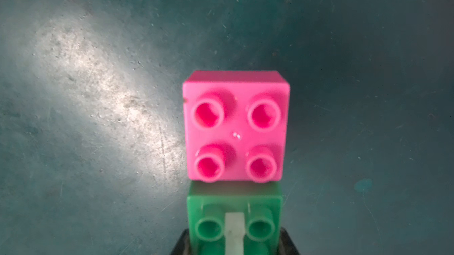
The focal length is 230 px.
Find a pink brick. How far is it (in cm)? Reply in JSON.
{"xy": [235, 126], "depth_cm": 7.1}
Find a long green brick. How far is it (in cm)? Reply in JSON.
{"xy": [233, 252], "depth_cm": 7.7}
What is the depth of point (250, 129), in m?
0.071
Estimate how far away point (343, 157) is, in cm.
18.7
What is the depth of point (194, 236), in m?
0.076
